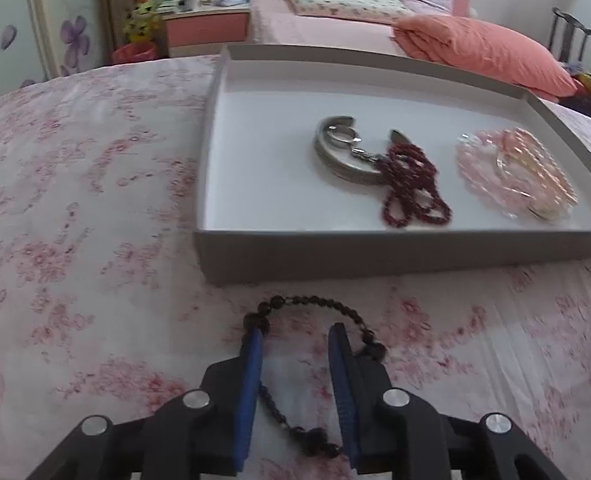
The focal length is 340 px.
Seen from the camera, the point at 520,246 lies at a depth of 14.6 cm.
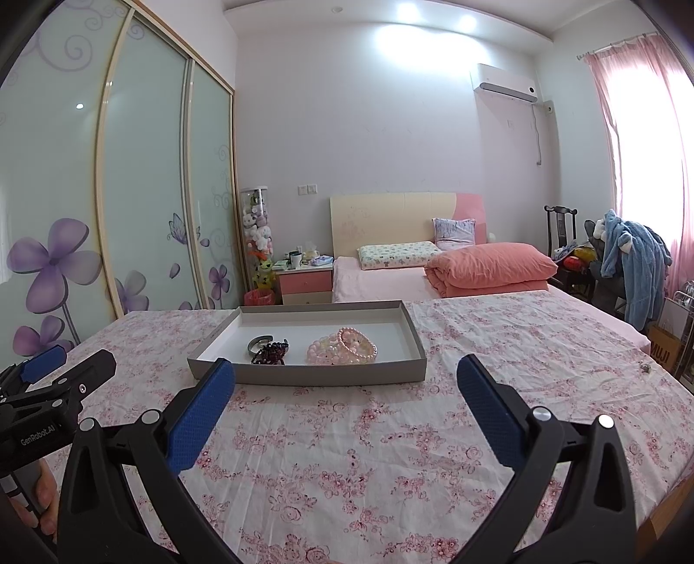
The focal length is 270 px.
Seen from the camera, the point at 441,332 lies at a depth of 42.9 cm.
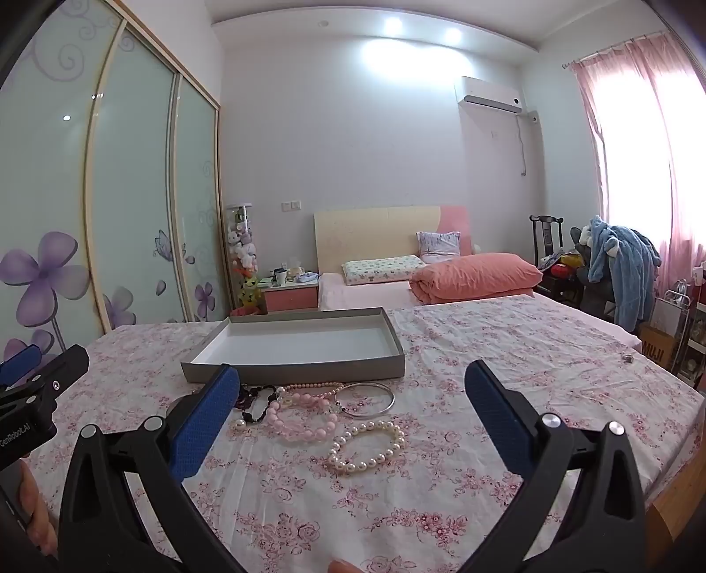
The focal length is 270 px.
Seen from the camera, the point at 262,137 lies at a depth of 217.0 cm.
